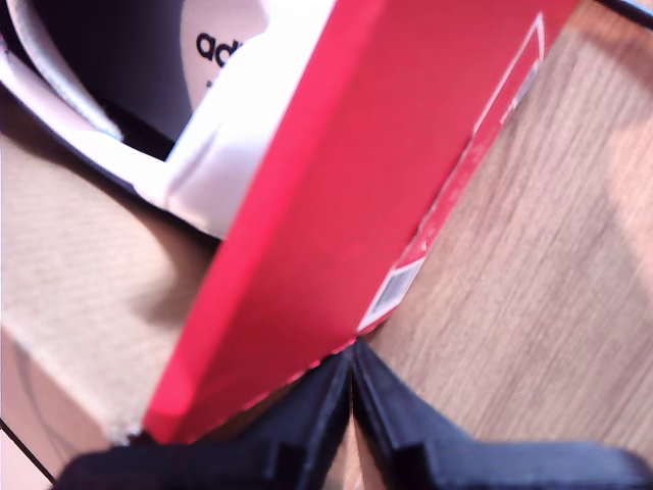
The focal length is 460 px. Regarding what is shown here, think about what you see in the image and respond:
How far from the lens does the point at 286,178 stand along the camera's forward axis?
0.201 ft

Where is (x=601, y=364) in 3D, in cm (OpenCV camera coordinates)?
(6.6, 2.8, 11.6)

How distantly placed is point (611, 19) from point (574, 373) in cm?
8.6

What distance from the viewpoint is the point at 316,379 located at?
0.340 feet

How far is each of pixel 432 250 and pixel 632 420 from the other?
0.212ft

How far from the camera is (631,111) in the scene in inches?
4.27

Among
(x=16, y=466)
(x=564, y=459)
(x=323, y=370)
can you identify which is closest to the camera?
(x=564, y=459)

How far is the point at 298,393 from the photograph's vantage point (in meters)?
0.097

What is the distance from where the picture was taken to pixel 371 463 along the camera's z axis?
0.097m

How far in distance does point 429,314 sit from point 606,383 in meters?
0.047

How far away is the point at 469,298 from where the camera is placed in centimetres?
12.9

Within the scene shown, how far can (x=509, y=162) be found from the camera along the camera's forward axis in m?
0.121

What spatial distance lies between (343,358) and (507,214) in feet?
0.188

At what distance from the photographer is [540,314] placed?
12.1 cm

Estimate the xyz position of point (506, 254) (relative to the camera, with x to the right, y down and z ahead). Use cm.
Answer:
(4.5, 0.0, 12.4)

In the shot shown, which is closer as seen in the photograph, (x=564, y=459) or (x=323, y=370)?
(x=564, y=459)

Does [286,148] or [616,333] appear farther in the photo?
[616,333]

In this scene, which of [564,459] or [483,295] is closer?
[564,459]

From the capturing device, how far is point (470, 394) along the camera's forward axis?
0.132 m

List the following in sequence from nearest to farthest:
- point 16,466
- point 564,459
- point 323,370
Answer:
point 564,459, point 323,370, point 16,466

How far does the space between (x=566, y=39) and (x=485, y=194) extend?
0.135ft

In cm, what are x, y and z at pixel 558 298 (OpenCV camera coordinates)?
(5.7, 1.1, 11.9)
